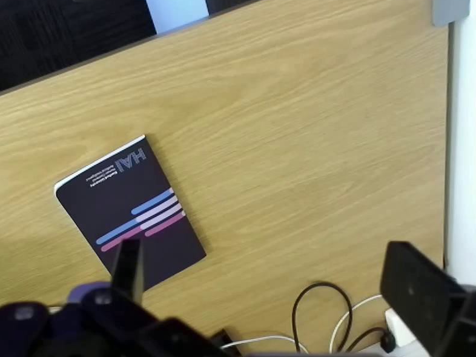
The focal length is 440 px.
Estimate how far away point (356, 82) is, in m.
0.606
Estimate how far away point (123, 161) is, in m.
0.555
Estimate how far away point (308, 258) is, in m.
0.729
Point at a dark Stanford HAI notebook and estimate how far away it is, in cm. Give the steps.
Location: (117, 197)
Edges: (89, 243), (176, 195)
Span in the image = √((176 − 89)² + (243 − 195)²) = 99 px
Physical span ≈ 13.3 cm
Depth = focal length × physical span ÷ span in the image = 440 × 13.3 ÷ 99 = 59.1 cm
